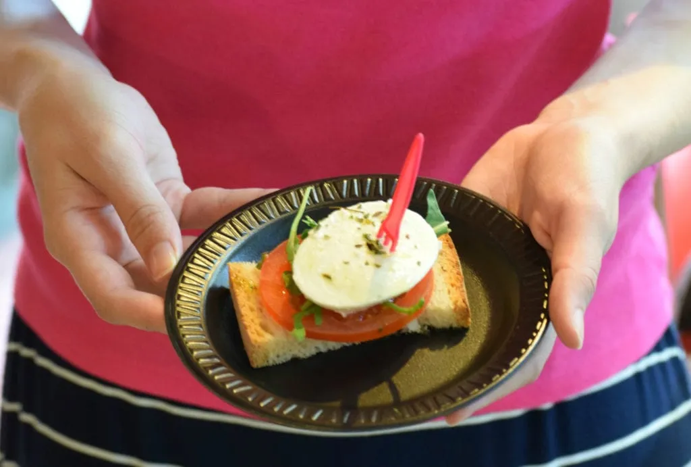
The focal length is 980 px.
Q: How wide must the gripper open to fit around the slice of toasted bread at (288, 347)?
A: 0.053 m.
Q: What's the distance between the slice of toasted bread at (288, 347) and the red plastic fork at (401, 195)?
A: 0.082 m.
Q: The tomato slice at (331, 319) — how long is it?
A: 0.068 m.
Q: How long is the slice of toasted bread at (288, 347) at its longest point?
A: 0.099 m.
